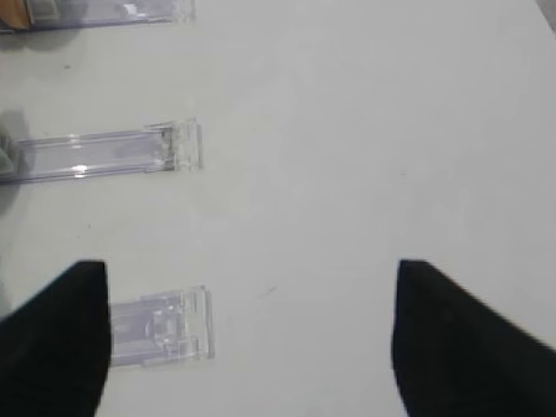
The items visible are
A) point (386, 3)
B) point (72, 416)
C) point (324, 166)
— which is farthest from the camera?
point (386, 3)

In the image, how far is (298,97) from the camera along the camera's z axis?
427 millimetres

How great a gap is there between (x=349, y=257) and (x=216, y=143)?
119 millimetres

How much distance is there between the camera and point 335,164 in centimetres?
39.6

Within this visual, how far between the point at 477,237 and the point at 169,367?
192mm

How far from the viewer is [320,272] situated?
35.4cm

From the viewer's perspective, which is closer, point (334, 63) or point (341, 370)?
point (341, 370)

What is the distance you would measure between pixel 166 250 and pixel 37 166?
10.9 centimetres

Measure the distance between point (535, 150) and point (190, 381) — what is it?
0.858 feet

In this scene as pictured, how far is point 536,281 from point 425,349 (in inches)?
10.81

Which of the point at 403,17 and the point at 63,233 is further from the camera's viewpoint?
the point at 403,17

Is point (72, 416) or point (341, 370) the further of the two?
point (341, 370)

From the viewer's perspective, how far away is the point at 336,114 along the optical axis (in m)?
0.419

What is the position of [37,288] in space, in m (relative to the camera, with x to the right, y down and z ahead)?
(-0.137, 0.046, 0.345)

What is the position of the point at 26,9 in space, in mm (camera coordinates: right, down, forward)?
(-187, -148, 439)

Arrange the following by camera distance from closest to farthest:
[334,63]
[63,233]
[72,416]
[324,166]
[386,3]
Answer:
[72,416] → [63,233] → [324,166] → [334,63] → [386,3]

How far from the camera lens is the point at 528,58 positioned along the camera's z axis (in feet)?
1.470

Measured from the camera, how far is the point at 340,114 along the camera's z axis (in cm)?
41.9

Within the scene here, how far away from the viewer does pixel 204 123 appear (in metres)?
0.413

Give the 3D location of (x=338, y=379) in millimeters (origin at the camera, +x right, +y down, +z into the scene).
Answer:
(31, 88, 321)

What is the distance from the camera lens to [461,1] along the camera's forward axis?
483 millimetres

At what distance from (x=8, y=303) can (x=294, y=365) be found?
0.536ft

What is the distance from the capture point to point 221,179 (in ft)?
1.272
